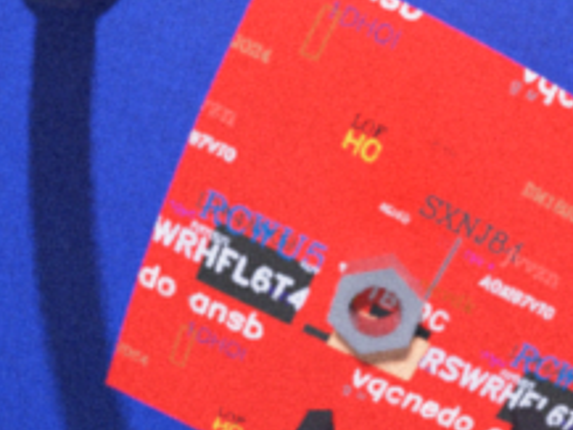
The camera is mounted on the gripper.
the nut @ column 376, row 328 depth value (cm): 21.9
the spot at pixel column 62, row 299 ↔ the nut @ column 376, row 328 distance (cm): 23.8
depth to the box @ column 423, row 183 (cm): 21.1
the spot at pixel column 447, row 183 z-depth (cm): 21.0
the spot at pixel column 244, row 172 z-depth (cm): 22.4
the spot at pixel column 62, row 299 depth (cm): 36.8
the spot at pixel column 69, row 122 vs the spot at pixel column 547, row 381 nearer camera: spot at pixel column 547, row 381
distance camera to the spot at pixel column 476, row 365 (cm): 22.5
